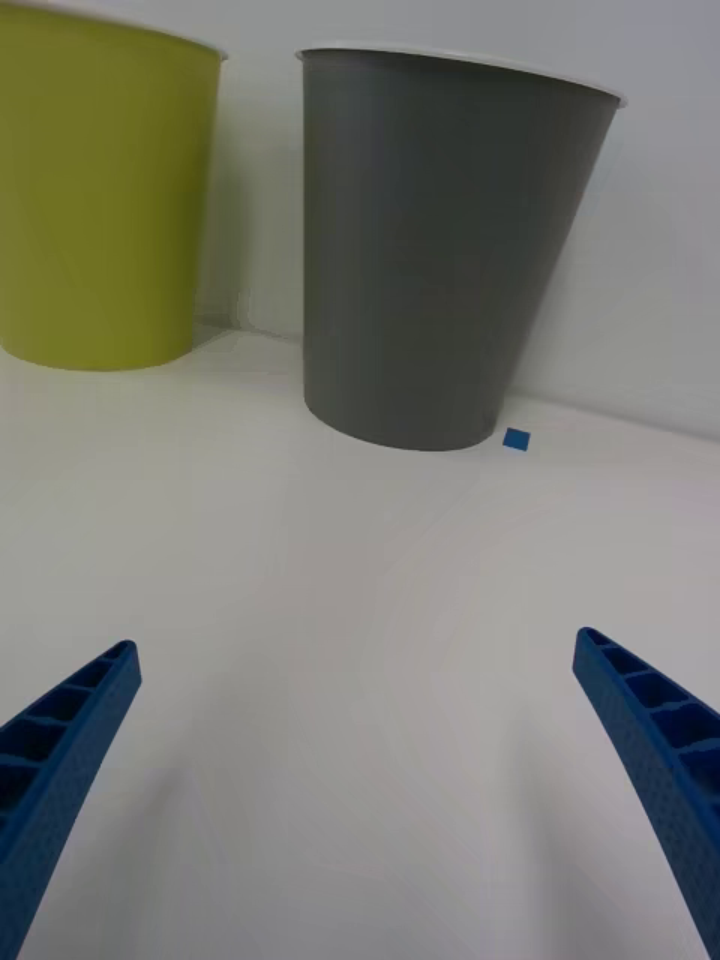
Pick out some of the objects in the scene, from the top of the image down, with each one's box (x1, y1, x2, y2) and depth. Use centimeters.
- yellow-green bucket: [0, 3, 222, 370]; 37.4 cm
- gray bucket: [300, 48, 624, 450]; 32.3 cm
- small blue square: [504, 428, 531, 452]; 46.2 cm

